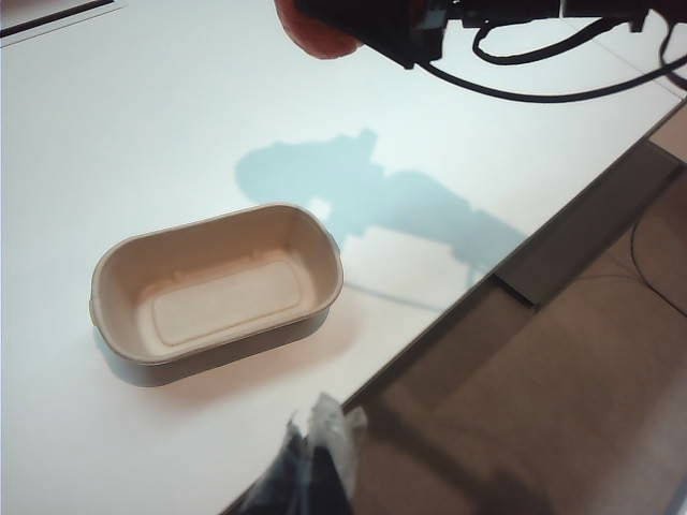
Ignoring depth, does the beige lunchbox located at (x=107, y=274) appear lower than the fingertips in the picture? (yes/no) No.
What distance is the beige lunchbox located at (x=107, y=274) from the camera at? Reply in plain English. Looks like 38.2cm.
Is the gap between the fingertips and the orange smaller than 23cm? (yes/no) no
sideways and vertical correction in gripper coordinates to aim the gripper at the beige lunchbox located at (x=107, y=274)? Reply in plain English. Move 18.4cm to the left and 11.6cm down.
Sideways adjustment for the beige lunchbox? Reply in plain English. Close to 18.4cm to the left.
